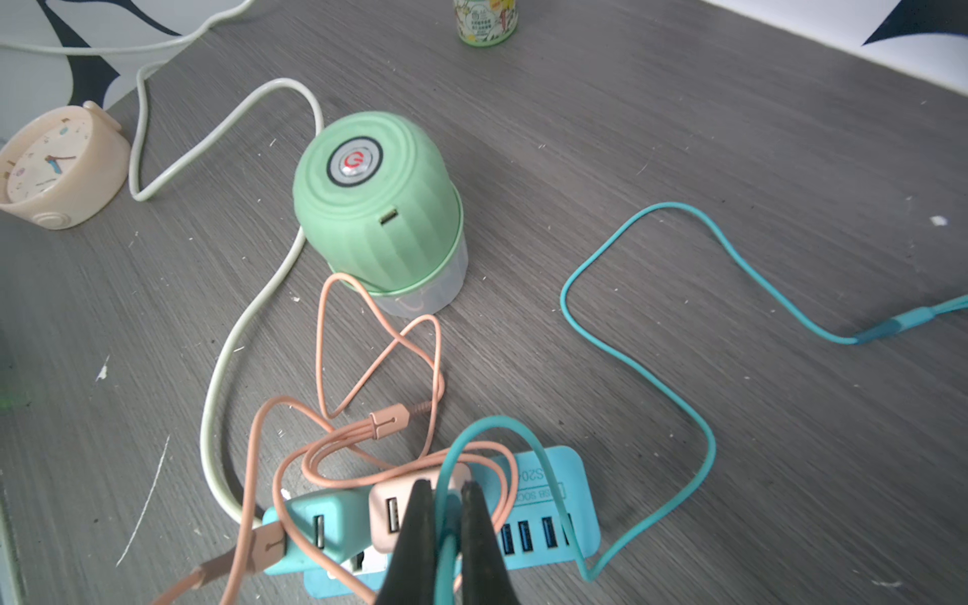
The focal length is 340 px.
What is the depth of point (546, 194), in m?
0.272
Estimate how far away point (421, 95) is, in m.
0.334
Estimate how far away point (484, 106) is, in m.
0.315
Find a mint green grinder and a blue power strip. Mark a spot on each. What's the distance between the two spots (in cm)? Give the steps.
Mint green grinder: pixel (374, 192), depth ≈ 15.5 cm
Blue power strip: pixel (532, 534), depth ≈ 16.9 cm
Gap in the image plane ≈ 17.3 cm
Depth gap = 16.9 - 15.5 = 1.4 cm
Total distance = √(gap in the image plane² + depth gap²) = √(17.3² + 1.4²) = 17.4 cm
